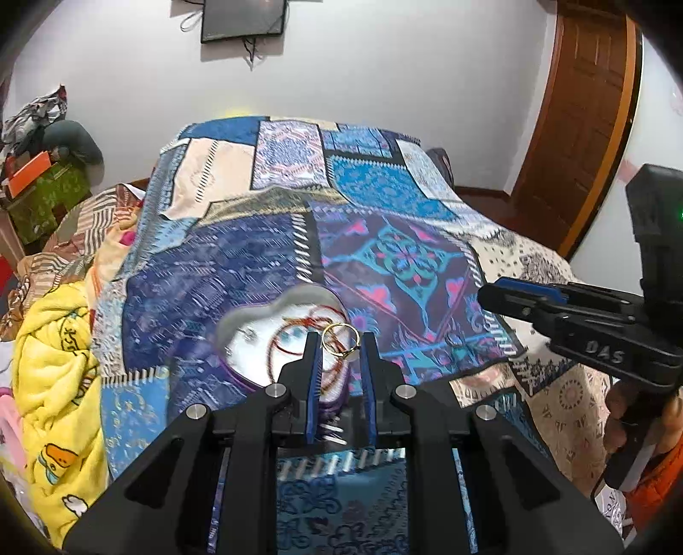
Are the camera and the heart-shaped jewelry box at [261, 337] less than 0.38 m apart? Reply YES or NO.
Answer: YES
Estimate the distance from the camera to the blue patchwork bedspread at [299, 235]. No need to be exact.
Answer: 0.27 m
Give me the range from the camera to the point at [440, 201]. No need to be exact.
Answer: 0.58 m
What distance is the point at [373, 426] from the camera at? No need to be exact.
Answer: 0.07 m
